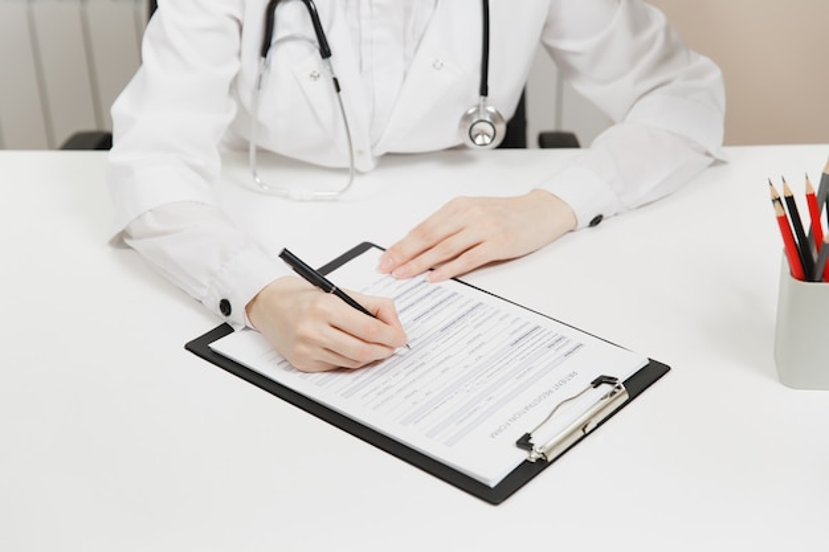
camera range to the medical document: 1.3 m
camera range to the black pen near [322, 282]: 1.4 m
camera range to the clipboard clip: 1.3 m
